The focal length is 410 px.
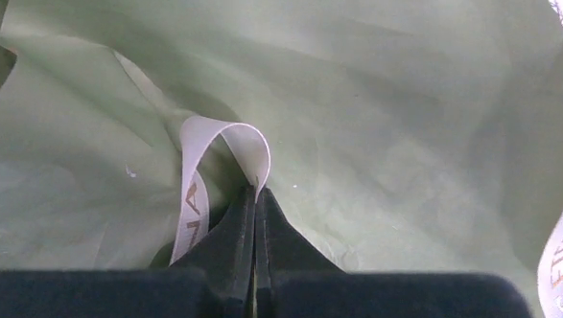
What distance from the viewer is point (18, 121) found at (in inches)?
5.06

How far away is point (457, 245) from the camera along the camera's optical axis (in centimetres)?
19.7

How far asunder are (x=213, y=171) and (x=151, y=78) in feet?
0.13

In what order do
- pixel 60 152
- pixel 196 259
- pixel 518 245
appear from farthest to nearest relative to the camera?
pixel 518 245, pixel 60 152, pixel 196 259

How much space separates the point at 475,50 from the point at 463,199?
0.219 feet

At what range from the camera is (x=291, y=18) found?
143 millimetres

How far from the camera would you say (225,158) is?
15.0 cm

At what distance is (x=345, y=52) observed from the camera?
15.2cm

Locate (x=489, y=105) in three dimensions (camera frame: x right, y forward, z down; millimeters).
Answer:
(89, 178, -23)

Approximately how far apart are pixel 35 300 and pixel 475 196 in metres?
0.19

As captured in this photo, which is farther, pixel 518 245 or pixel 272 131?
pixel 518 245

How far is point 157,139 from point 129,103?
1.6 centimetres

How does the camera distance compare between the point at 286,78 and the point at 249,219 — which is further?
the point at 286,78

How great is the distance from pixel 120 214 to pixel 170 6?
77 millimetres

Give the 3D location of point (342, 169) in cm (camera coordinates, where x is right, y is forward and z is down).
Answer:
(2.5, 17.1, 0.4)

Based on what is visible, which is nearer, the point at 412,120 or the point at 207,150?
the point at 207,150

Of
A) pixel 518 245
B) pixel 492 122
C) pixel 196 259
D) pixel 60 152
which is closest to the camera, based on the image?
pixel 196 259

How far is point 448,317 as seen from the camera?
0.03m

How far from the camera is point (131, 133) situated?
0.14 metres

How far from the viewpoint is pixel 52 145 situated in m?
0.14

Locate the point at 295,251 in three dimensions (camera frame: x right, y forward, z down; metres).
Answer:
(0.003, 0.088, 0.019)

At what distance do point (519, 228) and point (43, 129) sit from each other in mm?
208

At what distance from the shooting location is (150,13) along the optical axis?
5.16 inches
